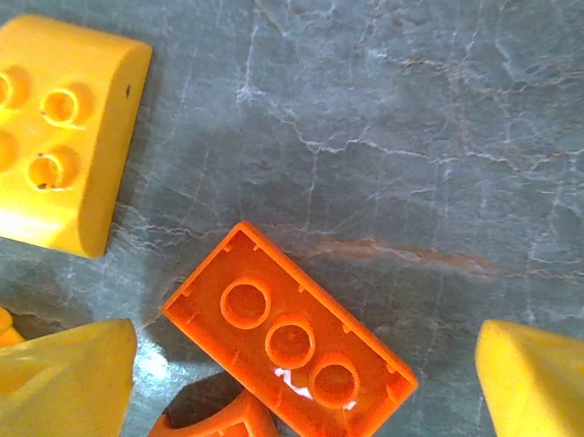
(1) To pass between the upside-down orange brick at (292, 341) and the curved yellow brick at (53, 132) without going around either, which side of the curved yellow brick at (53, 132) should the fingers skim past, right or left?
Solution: right
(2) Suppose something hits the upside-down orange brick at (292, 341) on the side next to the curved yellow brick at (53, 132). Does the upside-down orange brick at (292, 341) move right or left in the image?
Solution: right
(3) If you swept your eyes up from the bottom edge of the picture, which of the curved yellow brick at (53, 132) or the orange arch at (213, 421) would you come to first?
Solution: the orange arch
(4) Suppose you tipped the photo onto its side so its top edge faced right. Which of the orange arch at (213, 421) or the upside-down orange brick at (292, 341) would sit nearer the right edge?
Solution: the upside-down orange brick
